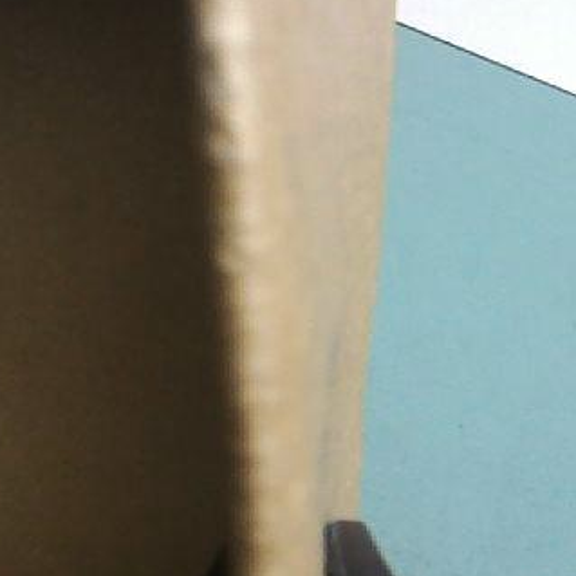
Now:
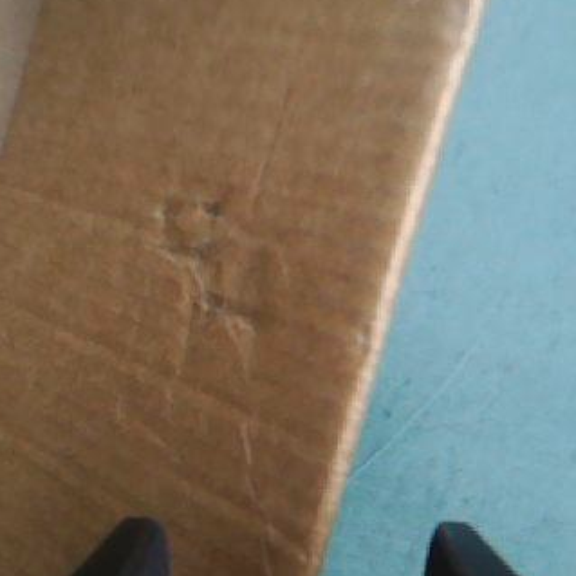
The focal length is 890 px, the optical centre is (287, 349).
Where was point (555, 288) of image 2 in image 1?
[389, 495]
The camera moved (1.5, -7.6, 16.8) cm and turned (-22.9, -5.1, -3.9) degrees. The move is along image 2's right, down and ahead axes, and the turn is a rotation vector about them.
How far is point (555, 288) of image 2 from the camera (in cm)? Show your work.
Same point in image 1: (389, 495)
Lens distortion: small
Without the rotation = (389, 495) rotated by (22.9, 5.1, 3.9) degrees = (475, 143)
Parallax in y = 143 - 288 = -145 px
Pixels from centre = 143 - 349 = -206 px
Depth = (focal length · move down - pixels from centre · move ahead) / parallax = (890 · (-7.6) - (-206) · 16.8) / (-145) = (-6764 - (-3460.8)) / (-145) = -3303.2 / (-145) = 22.8 cm
